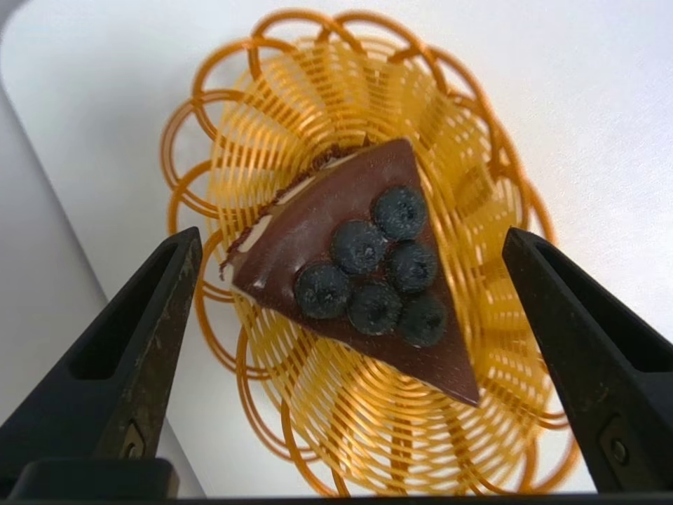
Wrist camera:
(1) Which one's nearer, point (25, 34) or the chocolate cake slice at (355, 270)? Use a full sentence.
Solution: Of the chocolate cake slice at (355, 270) and point (25, 34), the one nearer the lens is the chocolate cake slice at (355, 270).
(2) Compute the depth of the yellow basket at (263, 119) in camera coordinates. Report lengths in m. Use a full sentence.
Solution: The yellow basket at (263, 119) has a depth from the camera of 0.177 m.
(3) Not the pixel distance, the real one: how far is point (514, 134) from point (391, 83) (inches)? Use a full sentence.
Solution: The real-world distance between point (514, 134) and point (391, 83) is approximately 2.2 in.
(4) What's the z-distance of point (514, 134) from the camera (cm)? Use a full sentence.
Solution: Looking through the camera, point (514, 134) is about 18.6 cm away.
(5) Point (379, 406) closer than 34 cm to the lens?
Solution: yes
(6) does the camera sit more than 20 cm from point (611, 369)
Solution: no
